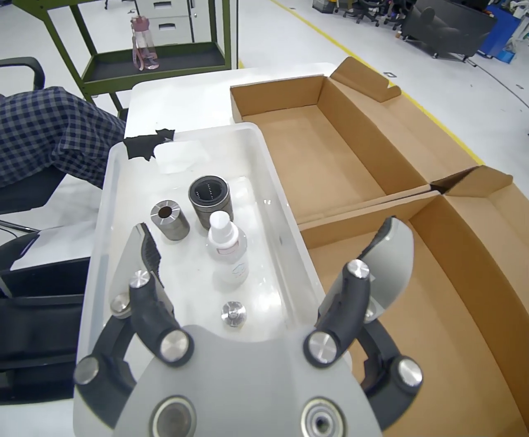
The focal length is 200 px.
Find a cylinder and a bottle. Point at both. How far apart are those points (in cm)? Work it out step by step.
Cylinder: at (167, 216), depth ≈ 26.8 cm
Bottle: at (226, 240), depth ≈ 16.3 cm
Offset across the image ≈ 9.8 cm
Depth offset = 26.8 − 16.3 = 10.5 cm
Total distance = √(offset across the image² + depth offset²) = √(9.8² + 10.5²) = 14.4 cm
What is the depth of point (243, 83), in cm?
52.4
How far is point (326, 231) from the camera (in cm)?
24.8
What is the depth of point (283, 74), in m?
0.555
